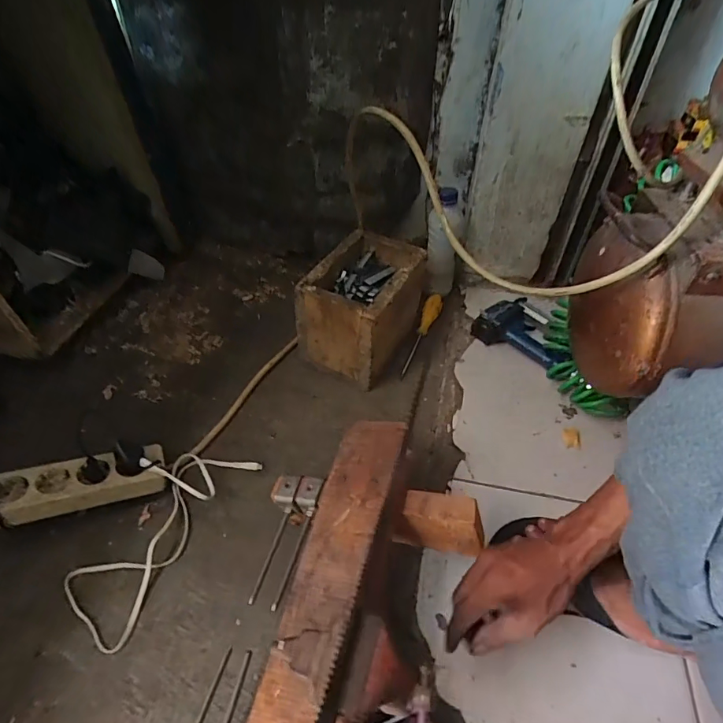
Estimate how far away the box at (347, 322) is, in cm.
76.8
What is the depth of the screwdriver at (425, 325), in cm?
84.2
